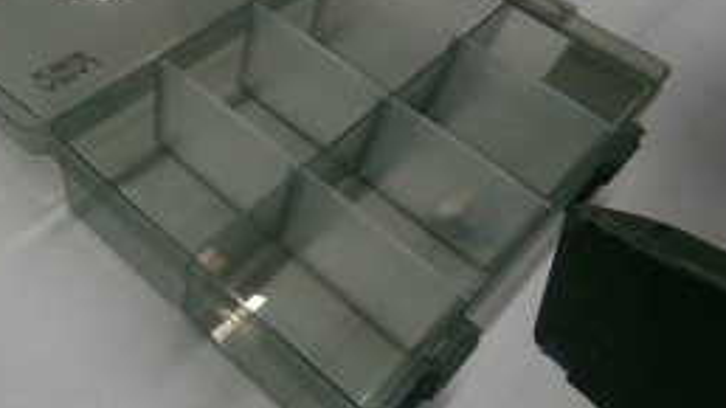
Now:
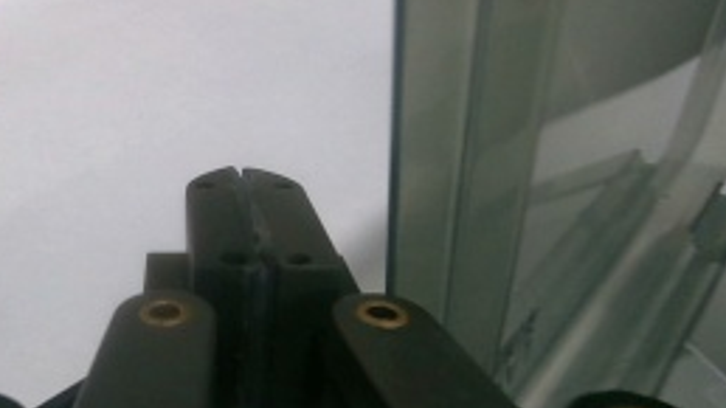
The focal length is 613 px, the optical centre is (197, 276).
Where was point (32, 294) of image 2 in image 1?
out of view
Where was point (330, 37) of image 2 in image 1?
out of view
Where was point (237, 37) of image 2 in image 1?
out of view
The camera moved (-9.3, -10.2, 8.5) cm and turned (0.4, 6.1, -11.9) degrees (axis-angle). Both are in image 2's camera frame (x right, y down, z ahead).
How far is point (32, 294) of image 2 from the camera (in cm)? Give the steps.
Match in image 1: out of view, so can't triangulate
Depth by eye ≈ 14.9 cm
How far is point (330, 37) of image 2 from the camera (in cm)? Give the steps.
Match in image 1: out of view, so can't triangulate
Depth by eye ≈ 23.1 cm
